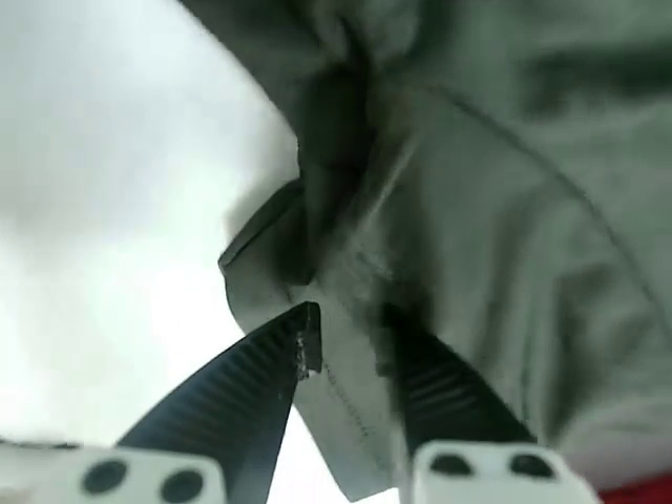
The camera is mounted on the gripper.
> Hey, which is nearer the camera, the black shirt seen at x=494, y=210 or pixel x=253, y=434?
pixel x=253, y=434
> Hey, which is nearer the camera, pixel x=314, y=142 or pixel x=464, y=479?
pixel x=464, y=479
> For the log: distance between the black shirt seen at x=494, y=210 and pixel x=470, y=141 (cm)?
2.0
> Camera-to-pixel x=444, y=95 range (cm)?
11.4
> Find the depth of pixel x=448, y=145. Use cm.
11.9
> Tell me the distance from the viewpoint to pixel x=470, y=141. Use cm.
11.9
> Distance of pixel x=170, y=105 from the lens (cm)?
11.8
